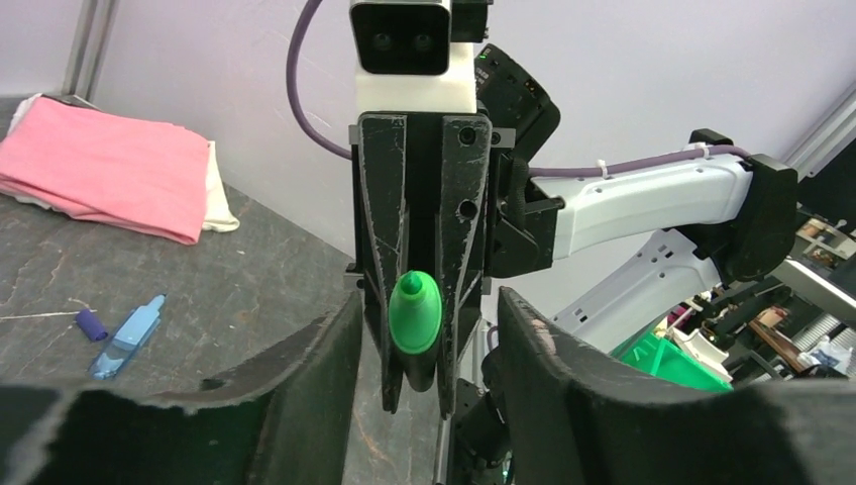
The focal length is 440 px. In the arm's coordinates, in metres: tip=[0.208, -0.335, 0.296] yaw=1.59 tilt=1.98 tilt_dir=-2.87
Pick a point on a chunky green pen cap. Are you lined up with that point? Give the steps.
Chunky green pen cap: pixel (414, 302)
Spot straight below the gripper: (392, 355)
Offset right in the image ≈ -0.007 m, ignoring height (the point only appears right of the landing spot because of the viewpoint)
Offset up in the image ≈ -0.016 m, ignoring height (the point only appears above the landing spot because of the viewpoint)
Image right, in the arm's axes = (cos(yaw), sin(yaw)) = (cos(1.59), sin(1.59)) = (-0.019, 1.000)
Image up, in the arm's axes = (-sin(yaw), cos(yaw)) = (-1.000, -0.019)
Move = offset right × image right + offset up × image up = -0.007 × (-0.019, 1.000) + (-0.016) × (-1.000, -0.019) = (0.016, -0.007) m
Target = tip + move = (0.208, -0.335) + (0.016, -0.007) = (0.224, -0.342) m
Distance to move = √(0.016² + (-0.007)²) = 0.017 m
Lined up (within 0.02 m)? 0.017 < 0.02, so yes
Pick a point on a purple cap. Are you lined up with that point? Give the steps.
Purple cap: pixel (87, 320)
Spot straight below the gripper: (392, 355)
Offset right in the image ≈ -0.198 m
Offset up in the image ≈ 0.195 m
Image right, in the arm's axes = (cos(yaw), sin(yaw)) = (cos(1.59), sin(1.59)) = (-0.019, 1.000)
Image up, in the arm's axes = (-sin(yaw), cos(yaw)) = (-1.000, -0.019)
Move = offset right × image right + offset up × image up = -0.198 × (-0.019, 1.000) + 0.195 × (-1.000, -0.019) = (-0.191, -0.202) m
Target = tip + move = (0.208, -0.335) + (-0.191, -0.202) = (0.017, -0.537) m
Distance to move = √((-0.191)² + (-0.202)²) = 0.278 m
Lined up (within 0.02 m)? 0.278 ≥ 0.02, so no
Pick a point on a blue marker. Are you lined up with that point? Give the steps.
Blue marker: pixel (137, 327)
Spot straight below the gripper: (392, 355)
Offset right in the image ≈ -0.160 m
Offset up in the image ≈ 0.203 m
Image right, in the arm's axes = (cos(yaw), sin(yaw)) = (cos(1.59), sin(1.59)) = (-0.019, 1.000)
Image up, in the arm's axes = (-sin(yaw), cos(yaw)) = (-1.000, -0.019)
Move = offset right × image right + offset up × image up = -0.160 × (-0.019, 1.000) + 0.203 × (-1.000, -0.019) = (-0.200, -0.164) m
Target = tip + move = (0.208, -0.335) + (-0.200, -0.164) = (0.008, -0.499) m
Distance to move = √((-0.200)² + (-0.164)²) = 0.259 m
Lined up (within 0.02 m)? 0.259 ≥ 0.02, so no
